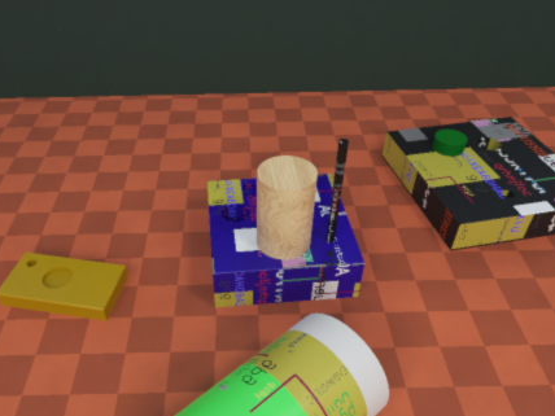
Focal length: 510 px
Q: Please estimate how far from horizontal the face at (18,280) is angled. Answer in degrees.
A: 0 deg
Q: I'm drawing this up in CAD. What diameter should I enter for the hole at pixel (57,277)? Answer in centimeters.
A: 1.8 centimetres
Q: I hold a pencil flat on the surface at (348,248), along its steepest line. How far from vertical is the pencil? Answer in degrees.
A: 90 deg
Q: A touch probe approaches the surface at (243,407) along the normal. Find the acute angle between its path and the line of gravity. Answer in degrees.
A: 4 deg
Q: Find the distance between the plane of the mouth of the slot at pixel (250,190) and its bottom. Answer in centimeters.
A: 0.5 centimetres
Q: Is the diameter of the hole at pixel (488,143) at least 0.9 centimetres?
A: yep
